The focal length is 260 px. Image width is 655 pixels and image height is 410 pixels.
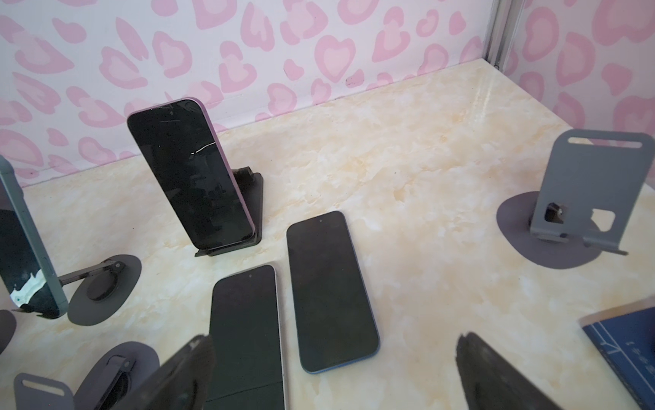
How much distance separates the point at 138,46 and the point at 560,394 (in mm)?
628

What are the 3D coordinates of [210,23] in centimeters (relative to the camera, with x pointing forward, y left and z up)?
(39.9, 18.1, 26.4)

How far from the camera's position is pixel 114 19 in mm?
379

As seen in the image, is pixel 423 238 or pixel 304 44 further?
pixel 304 44

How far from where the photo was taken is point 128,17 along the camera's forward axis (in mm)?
379

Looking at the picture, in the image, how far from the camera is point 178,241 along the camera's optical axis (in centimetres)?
34.1

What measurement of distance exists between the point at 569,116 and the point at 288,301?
0.48 meters

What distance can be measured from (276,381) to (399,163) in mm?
268

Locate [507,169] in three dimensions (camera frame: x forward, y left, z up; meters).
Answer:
(0.304, -0.217, 0.040)

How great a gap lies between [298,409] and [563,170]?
0.902 feet

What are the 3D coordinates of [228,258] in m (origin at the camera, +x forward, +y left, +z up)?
(0.310, 0.118, -0.059)

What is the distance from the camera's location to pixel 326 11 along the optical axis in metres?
0.41

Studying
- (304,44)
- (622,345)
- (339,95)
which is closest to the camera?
(622,345)

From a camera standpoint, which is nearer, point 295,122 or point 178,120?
point 178,120

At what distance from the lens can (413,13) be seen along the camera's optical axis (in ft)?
1.40

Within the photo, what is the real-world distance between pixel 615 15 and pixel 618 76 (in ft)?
0.22

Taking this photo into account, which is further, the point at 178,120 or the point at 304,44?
the point at 304,44

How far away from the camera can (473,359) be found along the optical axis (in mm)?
83

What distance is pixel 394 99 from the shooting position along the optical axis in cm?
43.6

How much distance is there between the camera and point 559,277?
0.737ft

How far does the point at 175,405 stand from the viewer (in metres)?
0.08

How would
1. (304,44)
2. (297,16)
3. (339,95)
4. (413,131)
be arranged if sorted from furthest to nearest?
(339,95) → (304,44) → (297,16) → (413,131)

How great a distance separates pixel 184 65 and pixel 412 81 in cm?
39.6
